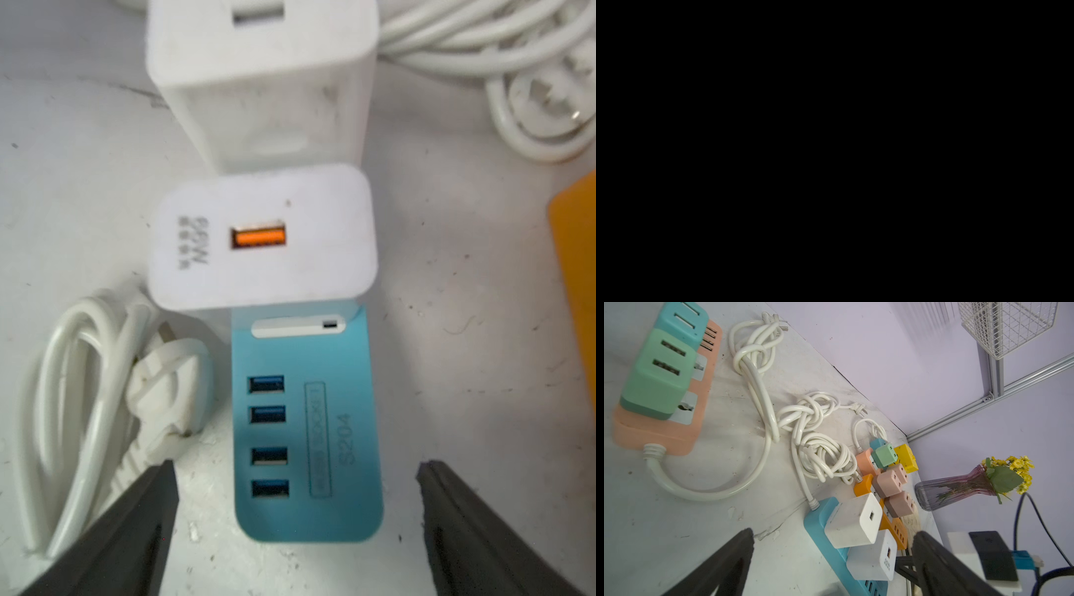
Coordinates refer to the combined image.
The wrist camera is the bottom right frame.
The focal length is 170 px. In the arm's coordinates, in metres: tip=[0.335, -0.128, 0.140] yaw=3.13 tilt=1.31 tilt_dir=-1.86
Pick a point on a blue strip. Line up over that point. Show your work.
Blue strip: at (817, 531)
Going straight down, the gripper lands at: (744, 564)
Offset right in the picture ~ 0.072 m
Offset up in the picture ~ 0.038 m
Picture right, in the arm's axes = (cos(yaw), sin(yaw)) = (cos(3.13), sin(3.13)) = (-1.000, 0.012)
Picture up, in the arm's axes = (-sin(yaw), cos(yaw)) = (-0.012, -1.000)
Move = offset right * picture right + offset up * picture up = 0.072 * (-1.000, 0.012) + 0.038 * (-0.012, -1.000) = (-0.072, -0.037) m
New position = tip + move = (0.335, -0.128) + (-0.072, -0.037) = (0.263, -0.165) m
Length of the move = sqrt((-0.072)**2 + (-0.037)**2) = 0.081 m
Lined up already (within 0.02 m)? 0.081 >= 0.02, so no
